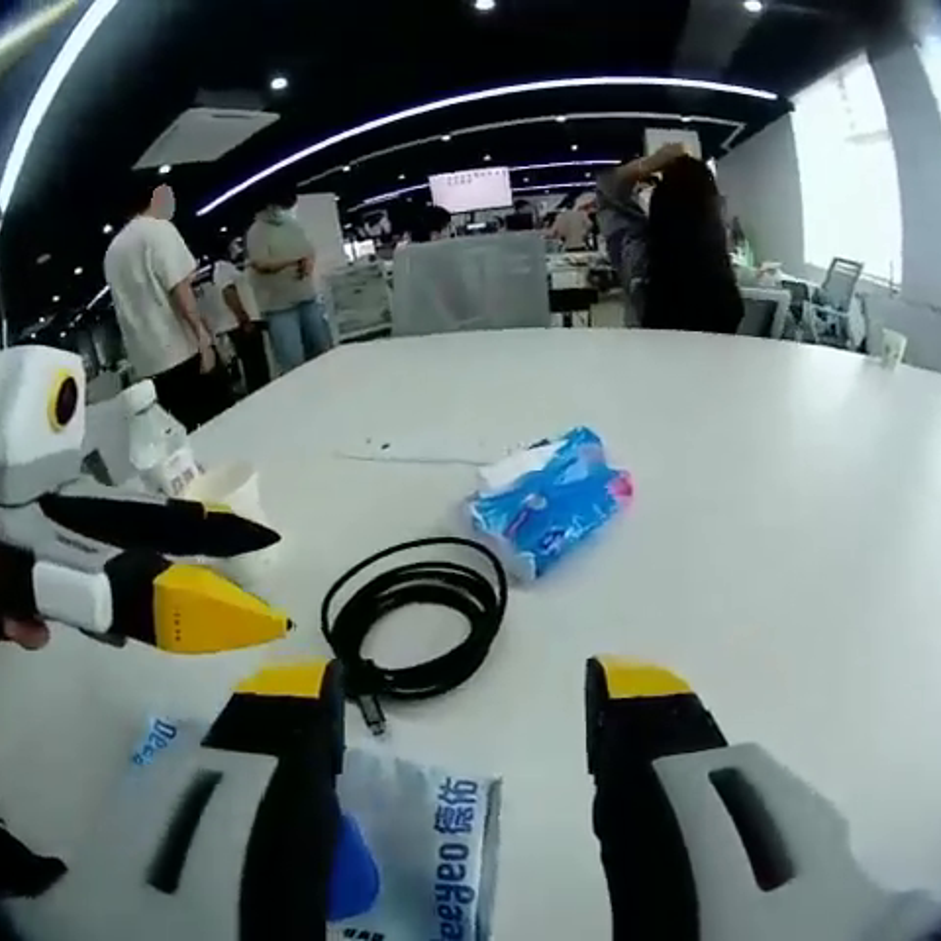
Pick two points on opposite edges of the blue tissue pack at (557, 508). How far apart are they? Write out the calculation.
Physical size ≈ 8.3 cm
Endpoints: (513, 453), (584, 542)
Size in the image = √((584 − 513)² + (542 − 453)²) = 114 px
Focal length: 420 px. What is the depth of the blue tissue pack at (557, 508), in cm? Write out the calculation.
Depth = focal length × physical size / size in the image = 420 × 8.3 / 114 = 30.6 cm
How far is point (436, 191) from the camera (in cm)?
301.4
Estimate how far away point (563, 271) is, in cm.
278.0
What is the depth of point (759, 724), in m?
0.147
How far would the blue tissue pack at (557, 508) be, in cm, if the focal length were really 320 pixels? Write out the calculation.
Depth = focal length × physical size / size in the image = 320 × 8.3 / 114 = 23.3 cm
